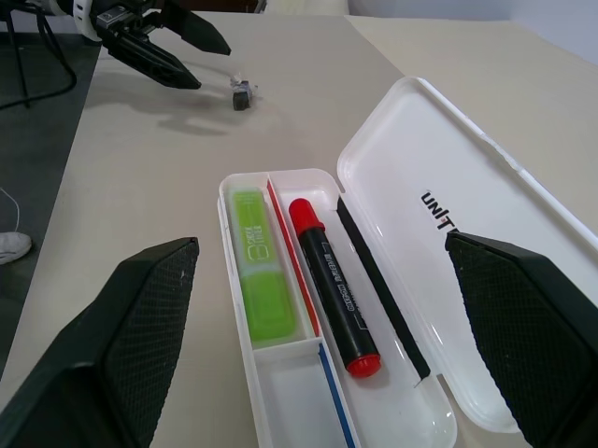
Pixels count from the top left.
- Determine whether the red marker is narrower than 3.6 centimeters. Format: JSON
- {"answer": true}
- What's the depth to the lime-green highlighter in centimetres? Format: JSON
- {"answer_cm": 22.2}
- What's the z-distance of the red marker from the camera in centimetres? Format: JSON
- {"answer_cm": 22.1}
